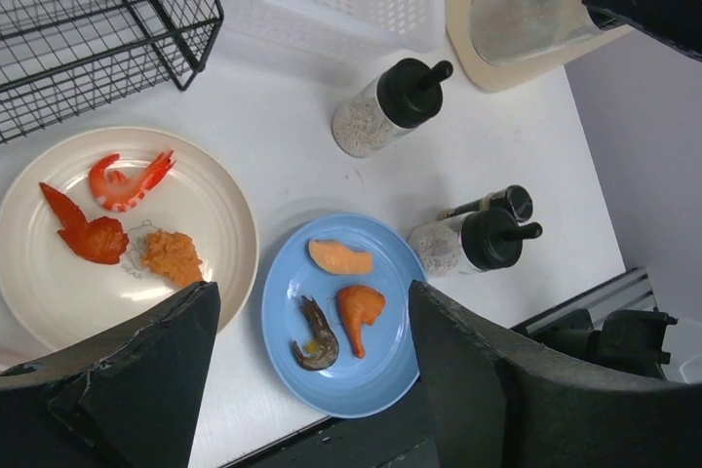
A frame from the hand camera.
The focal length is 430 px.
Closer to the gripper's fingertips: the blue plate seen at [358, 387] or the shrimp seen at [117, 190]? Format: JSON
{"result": "shrimp"}
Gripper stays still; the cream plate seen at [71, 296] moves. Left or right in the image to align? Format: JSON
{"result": "right"}
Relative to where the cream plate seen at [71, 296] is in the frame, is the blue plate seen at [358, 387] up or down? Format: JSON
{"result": "down"}
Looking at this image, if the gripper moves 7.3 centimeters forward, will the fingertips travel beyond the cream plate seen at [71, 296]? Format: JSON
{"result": false}
